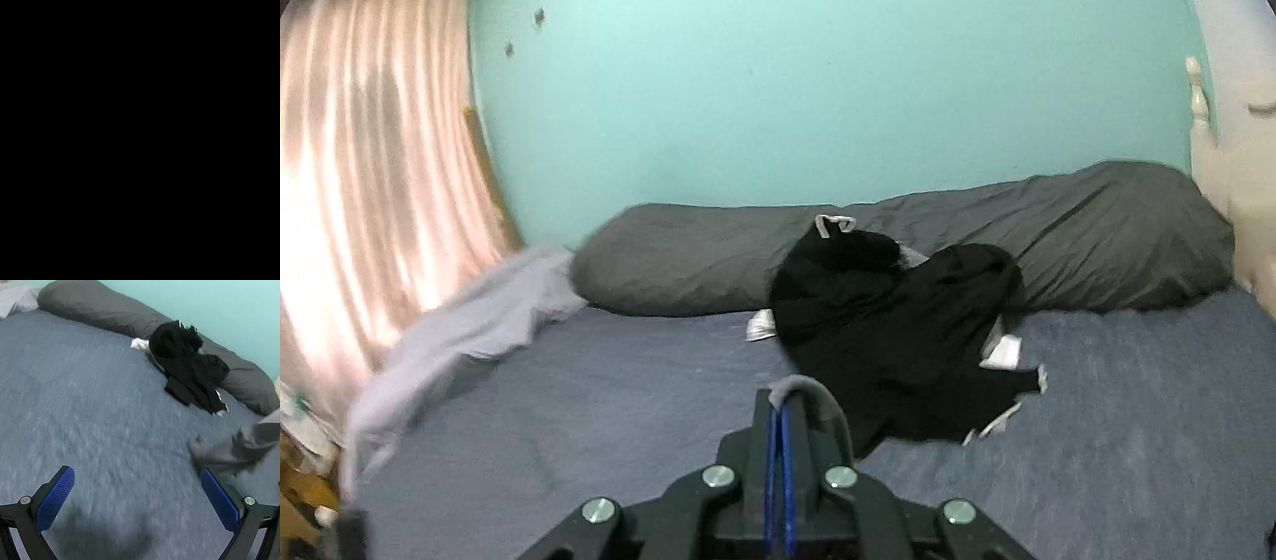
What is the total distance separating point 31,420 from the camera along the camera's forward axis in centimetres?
25.3

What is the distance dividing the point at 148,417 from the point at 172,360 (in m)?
0.32

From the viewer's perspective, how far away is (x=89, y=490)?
9.02 inches

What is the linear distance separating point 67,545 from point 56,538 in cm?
2.0

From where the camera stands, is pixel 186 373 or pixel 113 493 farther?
pixel 186 373

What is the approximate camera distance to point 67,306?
22.71 inches

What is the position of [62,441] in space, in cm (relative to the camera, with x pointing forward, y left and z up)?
(26.1, 14.4, -4.0)

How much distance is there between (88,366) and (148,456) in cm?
32.4

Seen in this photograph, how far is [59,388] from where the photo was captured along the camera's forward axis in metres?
0.34

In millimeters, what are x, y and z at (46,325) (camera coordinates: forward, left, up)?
(519, 429, 436)

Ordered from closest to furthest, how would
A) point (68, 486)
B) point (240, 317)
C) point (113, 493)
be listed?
1. point (68, 486)
2. point (113, 493)
3. point (240, 317)

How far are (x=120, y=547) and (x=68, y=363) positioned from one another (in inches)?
18.90

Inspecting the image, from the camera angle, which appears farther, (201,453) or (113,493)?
(201,453)

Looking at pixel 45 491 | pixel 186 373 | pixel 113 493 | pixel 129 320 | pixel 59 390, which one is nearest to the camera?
pixel 45 491

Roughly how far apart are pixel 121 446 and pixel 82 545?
20.9 centimetres

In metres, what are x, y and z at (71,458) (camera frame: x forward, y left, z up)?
(0.249, 0.120, -0.068)

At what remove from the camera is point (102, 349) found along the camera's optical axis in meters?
0.55

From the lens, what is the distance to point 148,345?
677mm

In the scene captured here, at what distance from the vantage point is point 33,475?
0.20m

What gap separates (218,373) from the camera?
69.5 centimetres

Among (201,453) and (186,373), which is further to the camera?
(186,373)

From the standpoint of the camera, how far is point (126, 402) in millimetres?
410

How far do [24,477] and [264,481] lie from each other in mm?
782
